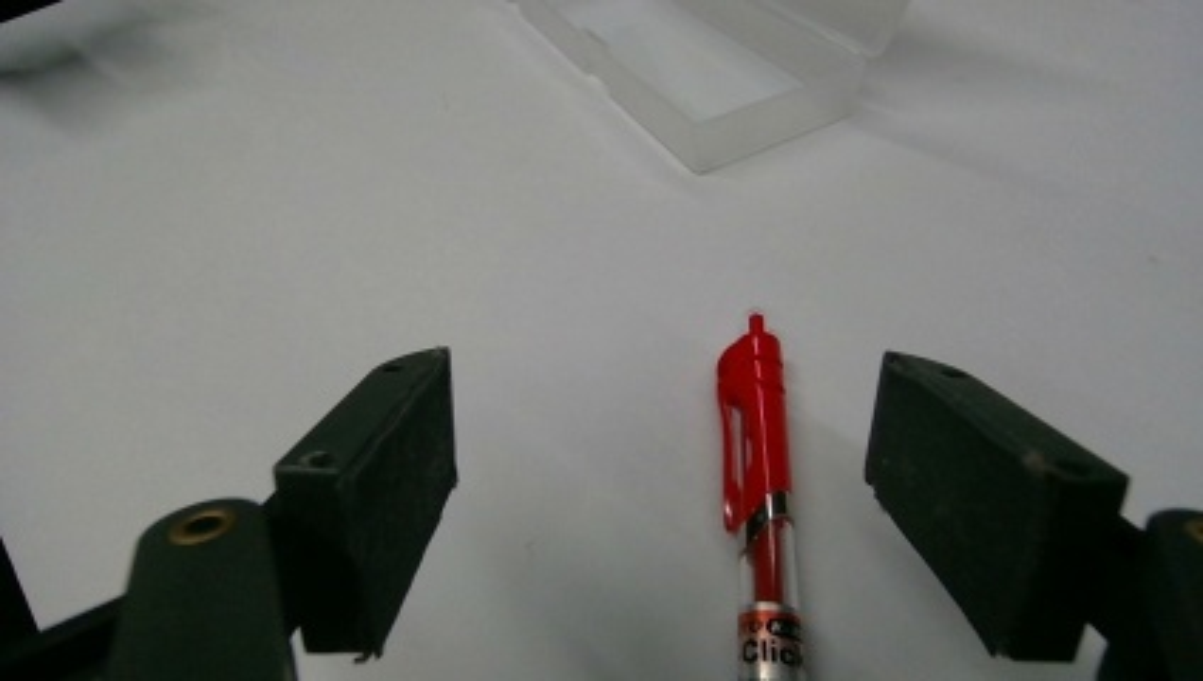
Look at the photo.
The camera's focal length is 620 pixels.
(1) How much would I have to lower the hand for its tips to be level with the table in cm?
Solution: 4.1
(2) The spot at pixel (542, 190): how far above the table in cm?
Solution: 0.0
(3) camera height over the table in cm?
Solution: 13.2
